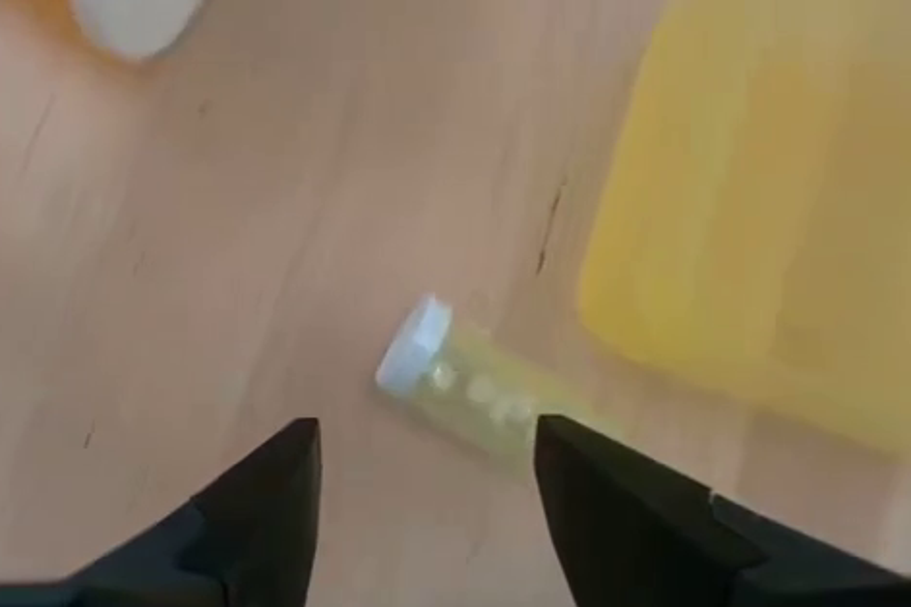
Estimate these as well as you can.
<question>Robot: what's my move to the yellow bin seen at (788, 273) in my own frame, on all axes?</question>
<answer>right by 11.5 cm; up by 1.1 cm; forward by 8.8 cm</answer>
